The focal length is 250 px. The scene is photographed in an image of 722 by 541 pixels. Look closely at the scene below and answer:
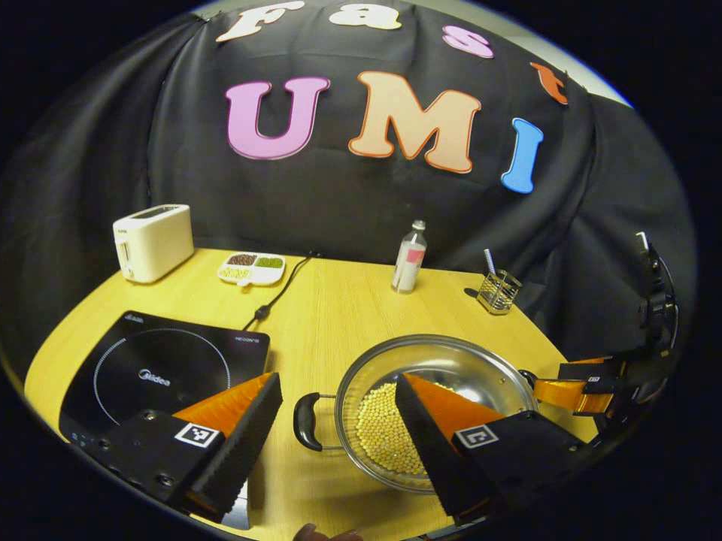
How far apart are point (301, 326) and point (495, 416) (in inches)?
14.31

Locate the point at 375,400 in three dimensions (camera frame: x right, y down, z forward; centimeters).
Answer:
(2.1, 17.6, 24.8)

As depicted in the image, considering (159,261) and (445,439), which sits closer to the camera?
(445,439)

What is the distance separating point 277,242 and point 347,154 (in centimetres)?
35.1

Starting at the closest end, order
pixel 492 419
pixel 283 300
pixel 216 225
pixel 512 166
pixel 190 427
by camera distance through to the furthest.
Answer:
pixel 190 427 < pixel 492 419 < pixel 283 300 < pixel 512 166 < pixel 216 225

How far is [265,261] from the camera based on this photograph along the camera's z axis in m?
0.57

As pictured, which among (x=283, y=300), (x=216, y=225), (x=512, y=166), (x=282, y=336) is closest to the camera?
(x=282, y=336)

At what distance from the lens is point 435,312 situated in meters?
0.52

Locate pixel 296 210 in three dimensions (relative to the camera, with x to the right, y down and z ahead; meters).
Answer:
(-0.178, -0.195, 0.640)

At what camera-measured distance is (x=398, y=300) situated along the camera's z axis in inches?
21.28

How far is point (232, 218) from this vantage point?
2.100 ft

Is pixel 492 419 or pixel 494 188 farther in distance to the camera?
pixel 494 188

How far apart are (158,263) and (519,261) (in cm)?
108.7

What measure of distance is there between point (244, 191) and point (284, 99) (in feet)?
1.09

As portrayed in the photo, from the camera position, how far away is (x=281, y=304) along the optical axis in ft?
1.48

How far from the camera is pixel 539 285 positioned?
2.572 ft

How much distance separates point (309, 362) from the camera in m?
0.33

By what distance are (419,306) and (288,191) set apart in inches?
19.10

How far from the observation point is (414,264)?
21.44 inches

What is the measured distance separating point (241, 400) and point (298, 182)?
62.4cm

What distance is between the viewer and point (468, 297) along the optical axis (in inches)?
23.64

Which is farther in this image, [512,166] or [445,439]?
[512,166]

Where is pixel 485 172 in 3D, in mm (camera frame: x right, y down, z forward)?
(360, -316, 566)
